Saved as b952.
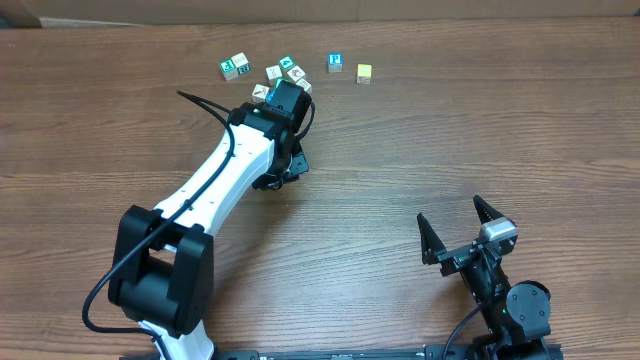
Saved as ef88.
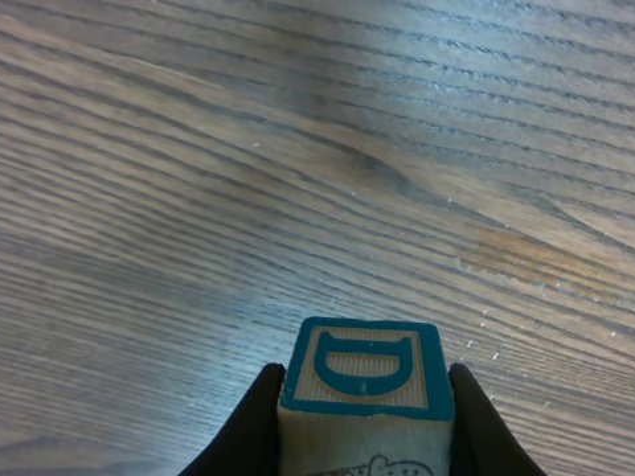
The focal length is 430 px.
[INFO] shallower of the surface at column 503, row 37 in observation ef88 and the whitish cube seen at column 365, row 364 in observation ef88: whitish cube seen at column 365, row 364 in observation ef88
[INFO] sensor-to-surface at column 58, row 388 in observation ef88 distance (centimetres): 19
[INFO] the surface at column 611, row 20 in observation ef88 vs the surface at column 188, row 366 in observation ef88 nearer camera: surface at column 611, row 20 in observation ef88
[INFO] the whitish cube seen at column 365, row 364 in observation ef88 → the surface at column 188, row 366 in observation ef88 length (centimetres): 12
